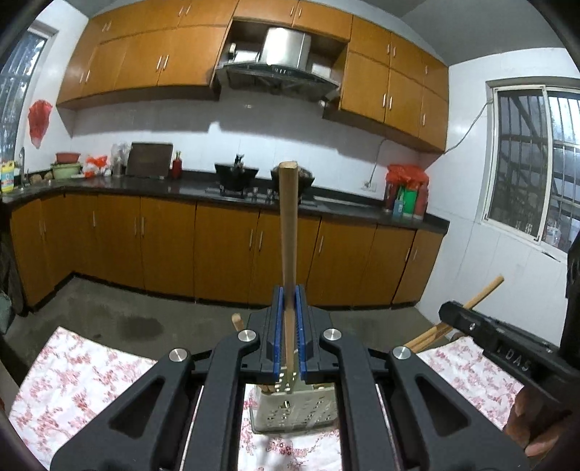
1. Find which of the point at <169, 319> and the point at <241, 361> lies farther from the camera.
My answer is the point at <169, 319>.
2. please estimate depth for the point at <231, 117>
I'd say 1.61 meters.
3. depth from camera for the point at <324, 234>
Looks like 1.42 meters.
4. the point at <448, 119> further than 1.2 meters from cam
yes
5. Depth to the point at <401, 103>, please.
Approximately 1.42 meters.
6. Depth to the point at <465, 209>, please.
Estimated at 1.40 meters.
